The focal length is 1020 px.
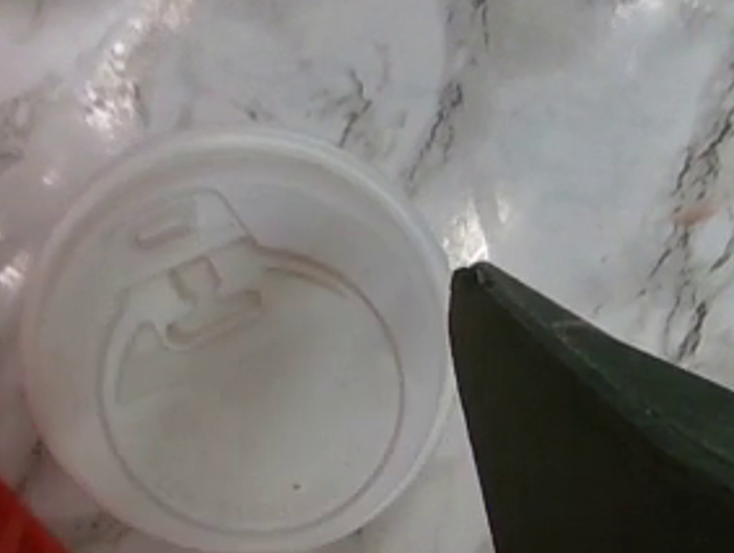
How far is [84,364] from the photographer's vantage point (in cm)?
19.4

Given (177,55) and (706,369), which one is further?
(706,369)

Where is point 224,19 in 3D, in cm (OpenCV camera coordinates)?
(-4.2, -7.6, 29.4)

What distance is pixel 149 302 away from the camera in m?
0.192

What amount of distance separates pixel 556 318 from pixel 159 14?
0.204 metres

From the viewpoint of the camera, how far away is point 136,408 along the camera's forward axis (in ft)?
0.650

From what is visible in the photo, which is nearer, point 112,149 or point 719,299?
point 112,149

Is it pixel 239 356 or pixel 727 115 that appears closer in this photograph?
pixel 239 356

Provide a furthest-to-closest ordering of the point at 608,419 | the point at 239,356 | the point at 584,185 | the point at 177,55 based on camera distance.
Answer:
the point at 584,185 > the point at 177,55 > the point at 239,356 > the point at 608,419

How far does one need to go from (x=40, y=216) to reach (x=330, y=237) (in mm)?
145

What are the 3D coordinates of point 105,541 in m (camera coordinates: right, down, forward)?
(-0.086, 0.086, 0.334)

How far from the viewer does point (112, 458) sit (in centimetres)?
20.0

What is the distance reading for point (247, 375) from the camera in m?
0.199

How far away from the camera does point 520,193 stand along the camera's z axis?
12.44 inches

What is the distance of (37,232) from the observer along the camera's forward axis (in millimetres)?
305

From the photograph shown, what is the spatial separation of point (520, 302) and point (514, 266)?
0.196 m

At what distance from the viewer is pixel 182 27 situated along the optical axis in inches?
11.53

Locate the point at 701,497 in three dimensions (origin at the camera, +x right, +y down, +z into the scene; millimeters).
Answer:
(24, 16, 82)

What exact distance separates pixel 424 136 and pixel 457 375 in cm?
16.6

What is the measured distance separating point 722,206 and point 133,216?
0.663ft

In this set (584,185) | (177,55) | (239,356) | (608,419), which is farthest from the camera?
(584,185)

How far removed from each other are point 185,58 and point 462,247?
0.335ft

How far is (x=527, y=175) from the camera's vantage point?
0.315 m
